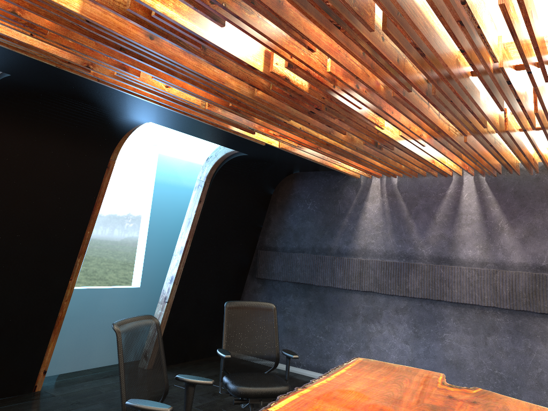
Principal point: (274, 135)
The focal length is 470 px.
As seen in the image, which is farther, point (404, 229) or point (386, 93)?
point (404, 229)

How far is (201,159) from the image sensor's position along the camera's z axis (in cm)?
847

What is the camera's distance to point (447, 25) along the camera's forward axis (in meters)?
2.34

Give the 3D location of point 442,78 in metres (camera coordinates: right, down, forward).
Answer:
(1.08, -0.37, 3.02)

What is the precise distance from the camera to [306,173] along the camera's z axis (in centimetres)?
780

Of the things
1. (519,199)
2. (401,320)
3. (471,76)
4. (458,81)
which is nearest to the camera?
(458,81)

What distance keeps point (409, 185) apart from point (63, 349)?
517 centimetres

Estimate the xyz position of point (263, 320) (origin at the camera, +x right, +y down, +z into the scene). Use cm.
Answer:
(-11, 190, 481)

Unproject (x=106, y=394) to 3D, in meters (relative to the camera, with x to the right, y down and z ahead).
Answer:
(-1.92, 2.98, 5.38)

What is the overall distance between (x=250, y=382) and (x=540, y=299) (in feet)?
11.7

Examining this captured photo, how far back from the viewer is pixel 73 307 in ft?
20.5

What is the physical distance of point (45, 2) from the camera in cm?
244

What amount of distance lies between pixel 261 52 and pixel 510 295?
4625 millimetres

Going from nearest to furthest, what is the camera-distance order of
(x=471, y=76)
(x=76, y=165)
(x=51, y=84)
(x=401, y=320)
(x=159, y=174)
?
(x=471, y=76) < (x=51, y=84) < (x=76, y=165) < (x=401, y=320) < (x=159, y=174)

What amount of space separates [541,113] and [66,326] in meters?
6.06

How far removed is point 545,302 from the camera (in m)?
5.47

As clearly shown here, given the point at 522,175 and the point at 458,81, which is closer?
the point at 458,81

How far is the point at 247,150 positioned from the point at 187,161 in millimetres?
2235

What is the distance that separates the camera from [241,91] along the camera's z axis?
3.62 metres

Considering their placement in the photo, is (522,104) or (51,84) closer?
(522,104)

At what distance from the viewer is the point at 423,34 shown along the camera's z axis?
246cm

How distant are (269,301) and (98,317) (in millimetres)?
2612

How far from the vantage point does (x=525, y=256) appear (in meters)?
5.72
